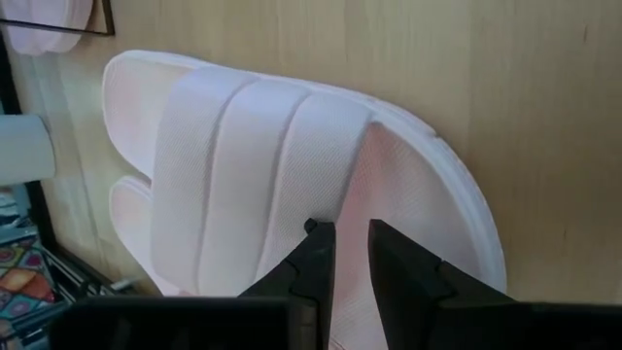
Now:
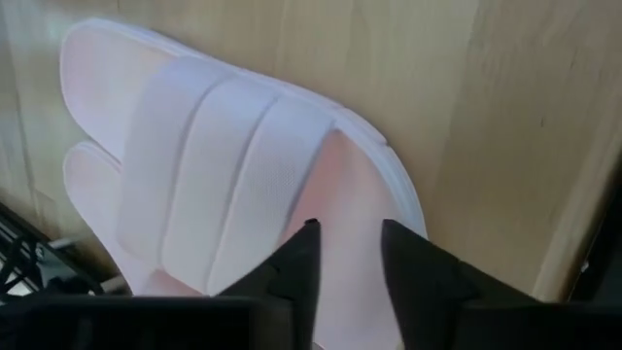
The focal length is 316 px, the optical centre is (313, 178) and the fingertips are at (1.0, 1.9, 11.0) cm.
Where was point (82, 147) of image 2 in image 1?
[124, 182]
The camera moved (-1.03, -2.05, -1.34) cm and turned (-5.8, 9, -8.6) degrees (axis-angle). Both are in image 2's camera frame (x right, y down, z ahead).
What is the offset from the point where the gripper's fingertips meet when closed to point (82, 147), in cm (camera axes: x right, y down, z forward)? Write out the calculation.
In image 1: (124, 182)
Lens distortion: small
Corrected for the turn = (124, 182) rotated by (5.8, -9, 8.6) degrees = (51, 112)
Shift in y = 112 - 147 = -35 px
Pixels from centre = 112 - 178 = -66 px
Depth = (focal length * move down - pixels from centre * move ahead) / shift = (316 * (-2.05) - (-66) * (-1.34)) / (-35) = (-647.8 - 88.44) / (-35) = -736.24 / (-35) = 21.0 cm
Right of the camera ~ -15.6 cm
Down from the camera ~ -2.1 cm
From the fingertips = (right, down, depth) - fingertips = (-15.6, -2.1, 21.0) - (1.0, 1.9, 11.0) = (-16.6, -4.0, 10.0) cm
Between the fingers? no
